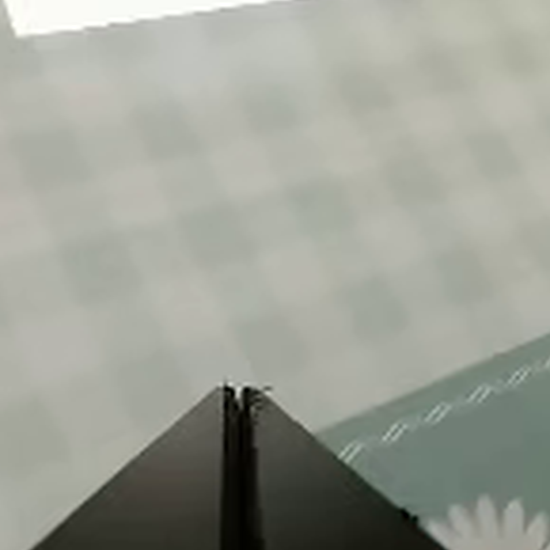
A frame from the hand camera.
What distance is the surface at x=206, y=138 from the camera at, in m? Number only.
0.580
What distance is the surface at x=415, y=119 from the camera at, in m? Number only.
0.650
What distance is the surface at x=506, y=290 from the camera at, in m? Number only.
0.625
What distance is the surface at x=13, y=89 from the camera at, in m? Number only.
0.541
What distance is the surface at x=529, y=430 from the camera at, in m? Number only.
0.586
What distance is the surface at x=320, y=210 from the camera at, in m? Number only.
0.592
I'm checking: the surface at x=529, y=282 further than 0.31 m from the camera?
Yes
